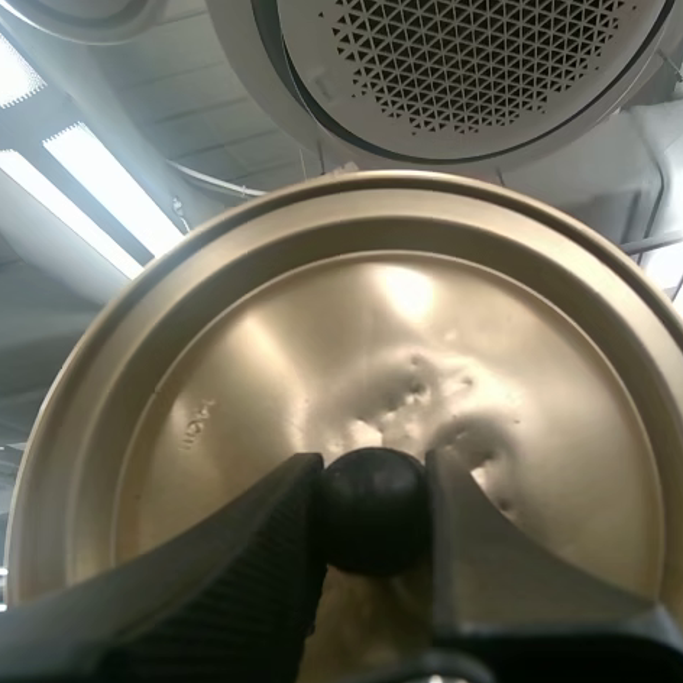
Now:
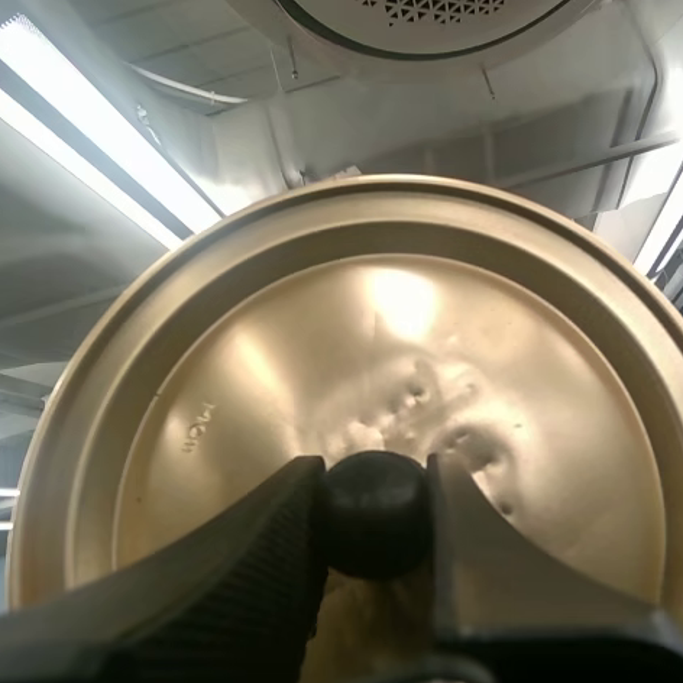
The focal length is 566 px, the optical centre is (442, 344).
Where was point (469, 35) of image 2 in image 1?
[486, 143]
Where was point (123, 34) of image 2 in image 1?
[166, 133]
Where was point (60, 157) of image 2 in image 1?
[97, 244]
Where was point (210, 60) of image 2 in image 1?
[243, 156]
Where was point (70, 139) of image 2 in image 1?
[108, 228]
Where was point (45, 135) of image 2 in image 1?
[86, 224]
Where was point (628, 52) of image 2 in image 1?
[635, 158]
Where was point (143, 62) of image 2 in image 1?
[182, 158]
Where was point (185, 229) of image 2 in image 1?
hidden
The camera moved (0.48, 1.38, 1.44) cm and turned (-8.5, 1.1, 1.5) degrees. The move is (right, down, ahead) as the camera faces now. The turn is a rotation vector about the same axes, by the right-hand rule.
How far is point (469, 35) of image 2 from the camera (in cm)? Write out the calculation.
In image 1: (486, 143)
Lens distortion: small
Corrected for the turn = (486, 143) rotated by (8.5, -1.1, -1.5) degrees = (471, 42)
Shift in y = 42 - 35 = 7 px, too small to triangulate
Depth ~ 138.0 cm
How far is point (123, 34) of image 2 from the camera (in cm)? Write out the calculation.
In image 1: (166, 133)
Lens distortion: small
Corrected for the turn = (166, 133) rotated by (8.5, -1.1, -1.5) degrees = (125, 36)
Shift in x = 125 - 123 = 2 px, too small to triangulate
Depth ~ 249.3 cm
